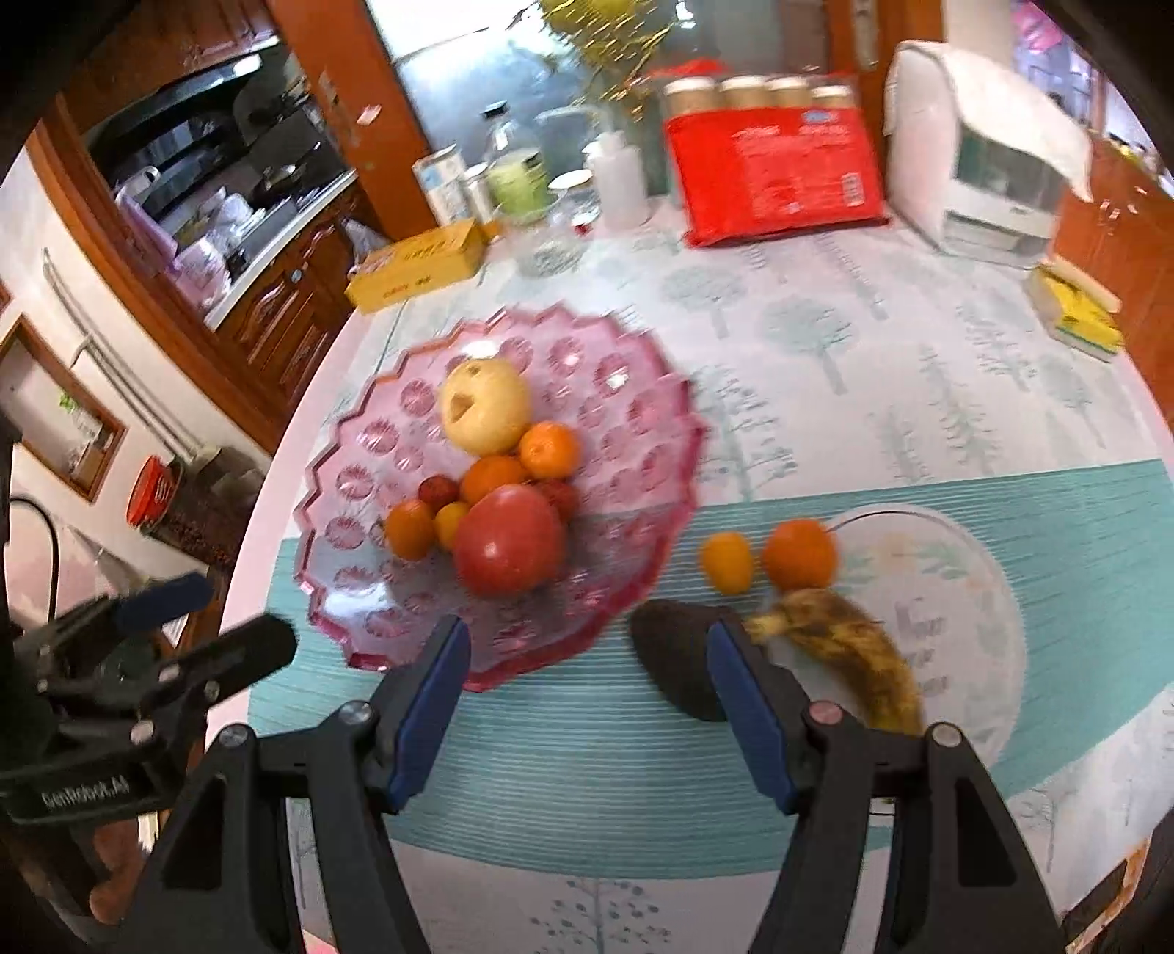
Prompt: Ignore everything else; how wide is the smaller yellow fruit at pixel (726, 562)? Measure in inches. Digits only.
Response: 1.2

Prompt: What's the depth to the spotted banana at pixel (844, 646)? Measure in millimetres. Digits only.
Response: 193

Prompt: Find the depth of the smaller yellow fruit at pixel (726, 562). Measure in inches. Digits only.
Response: 9.4

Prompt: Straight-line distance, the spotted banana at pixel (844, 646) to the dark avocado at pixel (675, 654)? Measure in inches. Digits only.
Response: 3.5

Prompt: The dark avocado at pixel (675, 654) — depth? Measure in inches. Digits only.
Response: 7.9

